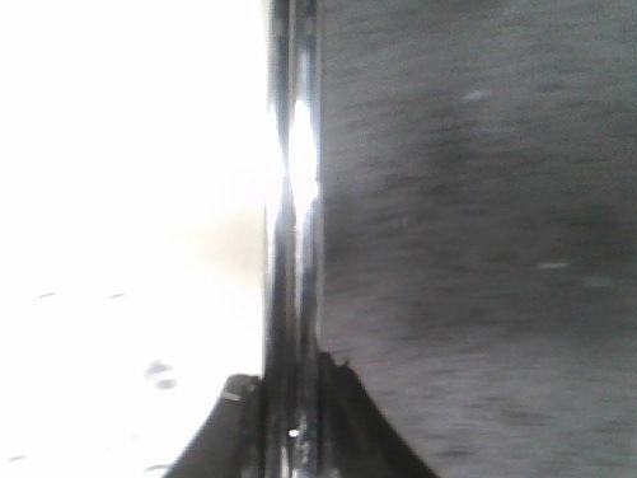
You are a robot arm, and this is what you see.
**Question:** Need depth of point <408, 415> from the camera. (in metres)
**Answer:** ~0.201 m.

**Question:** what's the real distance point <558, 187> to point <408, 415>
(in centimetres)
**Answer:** ~8.4 cm.

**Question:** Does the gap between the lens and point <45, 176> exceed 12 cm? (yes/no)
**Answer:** Yes.

